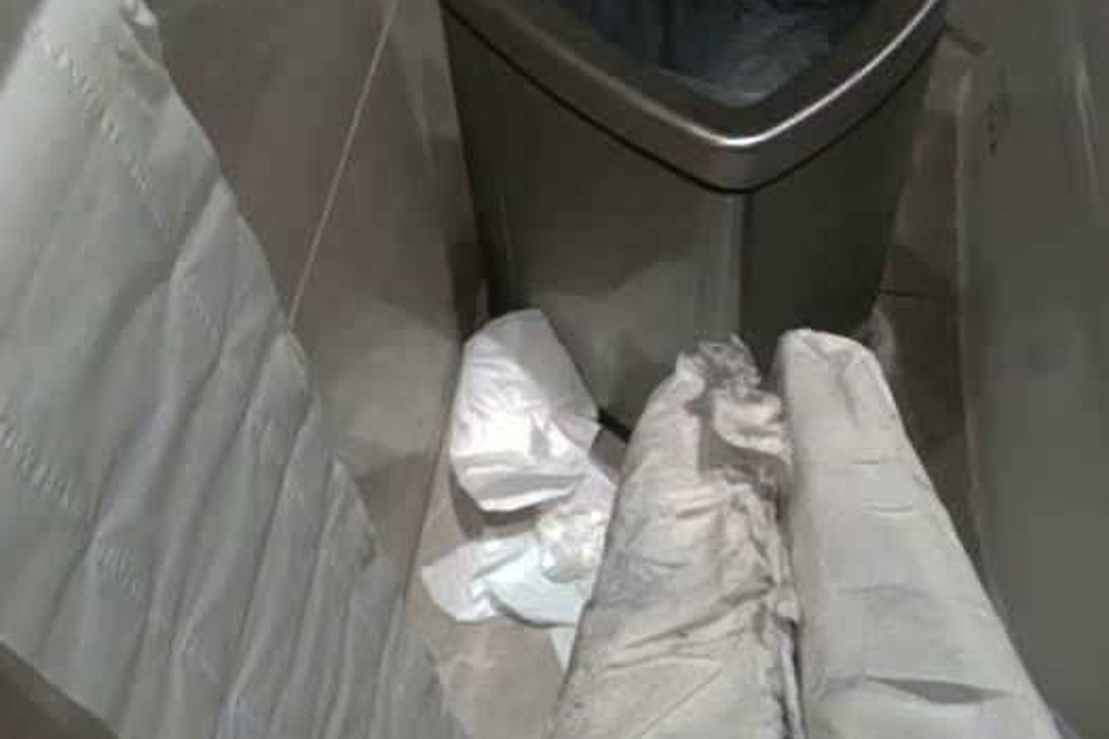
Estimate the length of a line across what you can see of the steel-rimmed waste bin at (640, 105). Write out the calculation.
Physical span ≈ 25.1 cm
Endpoints: (463, 136), (929, 55)
Span in pixels = √((929 - 463)² + (136 - 55)²) = 473 px
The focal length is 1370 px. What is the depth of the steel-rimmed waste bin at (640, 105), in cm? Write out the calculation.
Distance from the camera = focal length × physical span / span in pixels = 1370 × 25.1 / 473 = 72.7 cm
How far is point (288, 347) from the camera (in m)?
0.30
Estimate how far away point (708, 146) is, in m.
0.61
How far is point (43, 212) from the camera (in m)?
0.19
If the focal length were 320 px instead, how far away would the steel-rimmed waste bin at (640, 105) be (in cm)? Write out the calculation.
Distance from the camera = focal length × physical span / span in pixels = 320 × 25.1 / 473 = 17.0 cm
